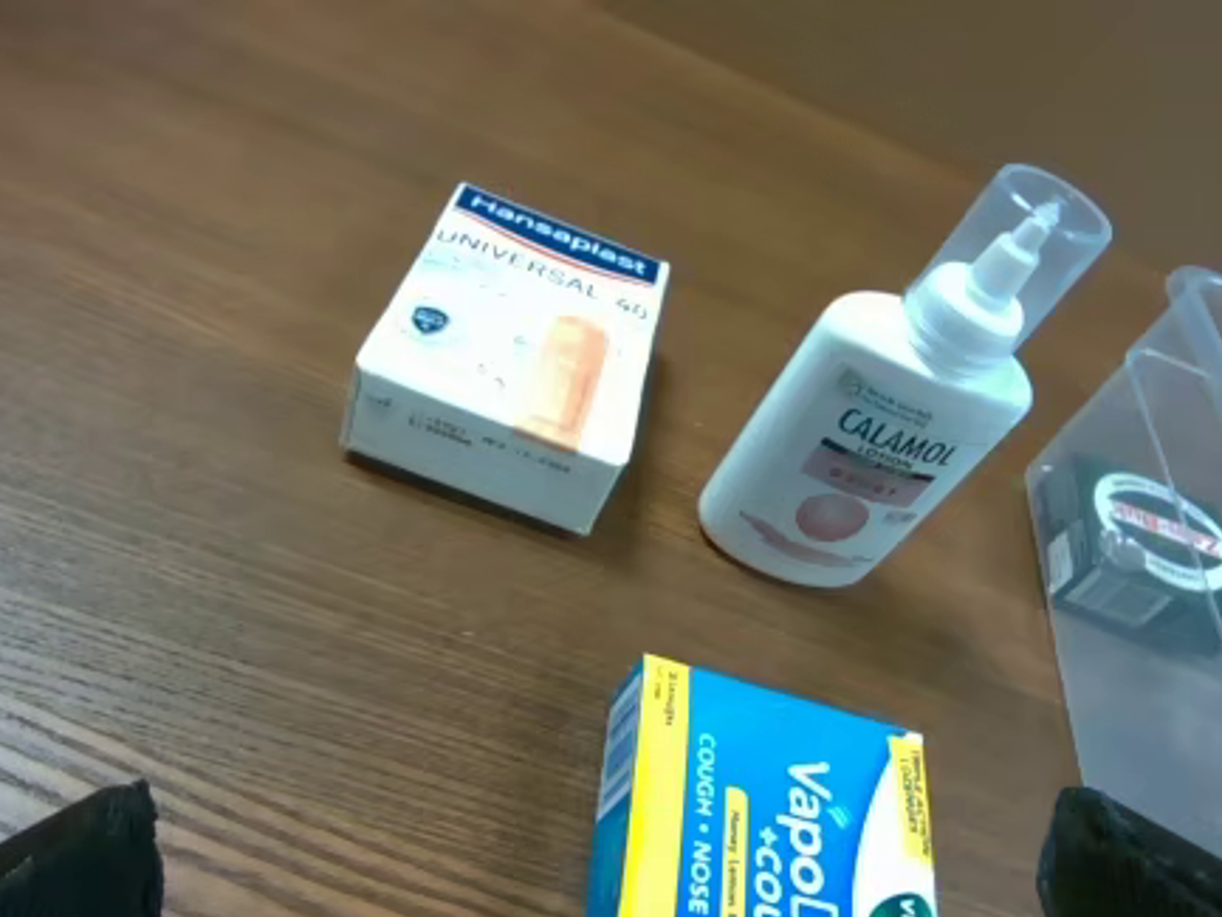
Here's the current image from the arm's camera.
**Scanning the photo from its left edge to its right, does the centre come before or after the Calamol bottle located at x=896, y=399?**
before

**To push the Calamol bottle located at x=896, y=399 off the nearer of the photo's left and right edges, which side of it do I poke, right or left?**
left

